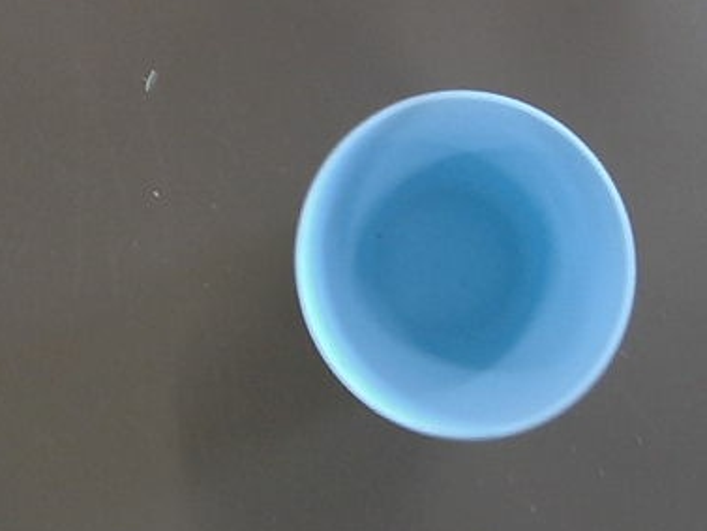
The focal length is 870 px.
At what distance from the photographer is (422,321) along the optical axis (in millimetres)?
264

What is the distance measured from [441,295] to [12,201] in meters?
0.141

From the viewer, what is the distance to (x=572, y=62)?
273 mm

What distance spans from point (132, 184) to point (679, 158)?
0.174m

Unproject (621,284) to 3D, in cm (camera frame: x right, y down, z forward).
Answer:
(6.8, 0.5, 22.1)

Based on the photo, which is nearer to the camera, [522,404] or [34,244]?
[522,404]

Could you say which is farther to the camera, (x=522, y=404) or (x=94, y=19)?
(x=94, y=19)

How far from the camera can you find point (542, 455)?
0.273 m

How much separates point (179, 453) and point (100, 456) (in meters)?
0.025

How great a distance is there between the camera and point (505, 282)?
0.858ft

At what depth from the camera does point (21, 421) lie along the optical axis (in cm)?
28.4

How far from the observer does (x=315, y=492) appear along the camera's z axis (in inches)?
10.96

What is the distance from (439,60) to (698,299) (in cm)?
11.1

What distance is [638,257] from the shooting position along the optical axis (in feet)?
0.890

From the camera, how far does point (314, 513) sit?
10.96 inches

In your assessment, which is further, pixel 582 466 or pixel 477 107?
pixel 582 466

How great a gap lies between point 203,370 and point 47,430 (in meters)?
0.054

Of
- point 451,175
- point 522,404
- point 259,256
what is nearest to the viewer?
point 522,404

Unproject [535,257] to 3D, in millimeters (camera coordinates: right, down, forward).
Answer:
(54, -2, 256)

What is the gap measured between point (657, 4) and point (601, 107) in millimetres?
38

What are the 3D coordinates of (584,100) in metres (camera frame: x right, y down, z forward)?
(0.073, -0.052, 0.273)

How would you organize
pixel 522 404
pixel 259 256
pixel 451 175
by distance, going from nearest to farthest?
pixel 522 404
pixel 451 175
pixel 259 256

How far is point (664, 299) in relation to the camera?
0.271 meters
